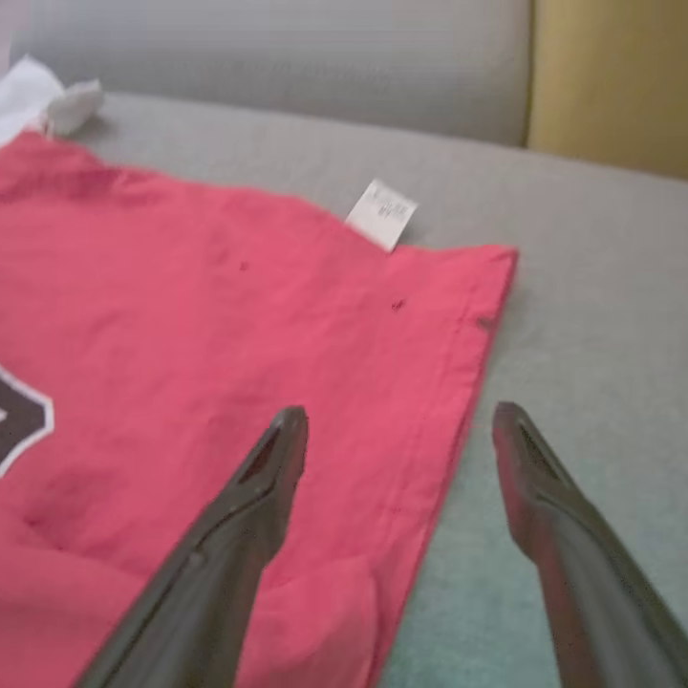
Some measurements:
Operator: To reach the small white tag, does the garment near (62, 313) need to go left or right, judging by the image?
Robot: right
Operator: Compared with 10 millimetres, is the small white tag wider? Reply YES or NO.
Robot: YES
